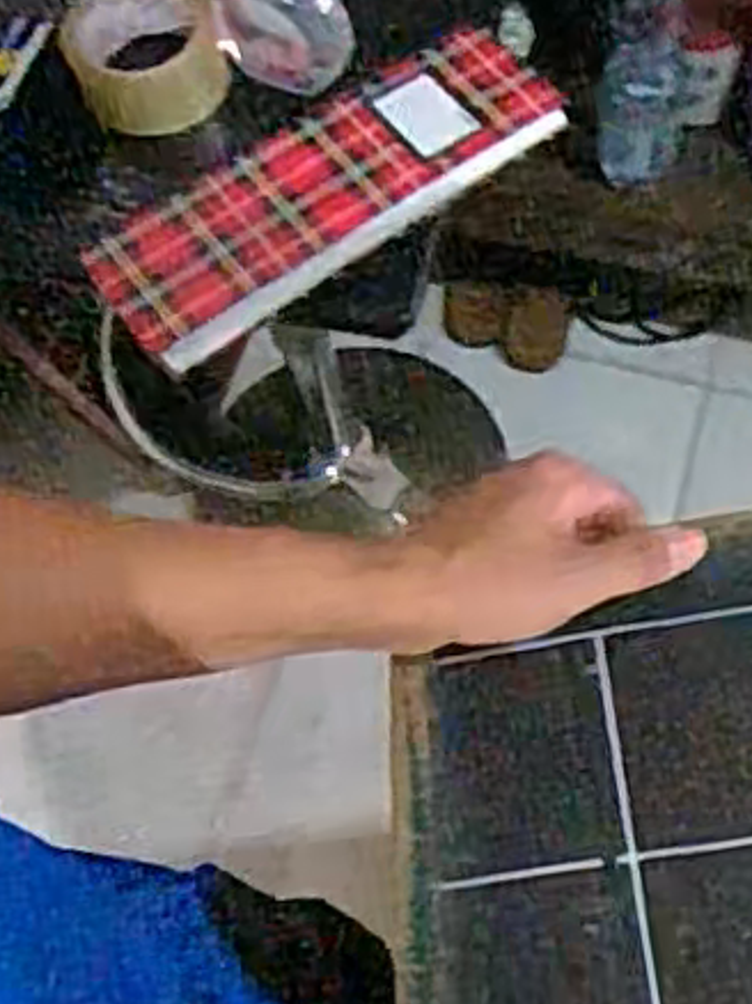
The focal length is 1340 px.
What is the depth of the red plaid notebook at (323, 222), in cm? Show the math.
Opposite edges: (119, 322), (525, 66)
Actual size: about 30.9 cm
Size in pixels = sqrt((525 - 119)^2 + (322 - 66)^2) = 480 px
Depth = focal length * actual size / size in pixels = 1340 * 30.9 / 480 = 86.3 cm
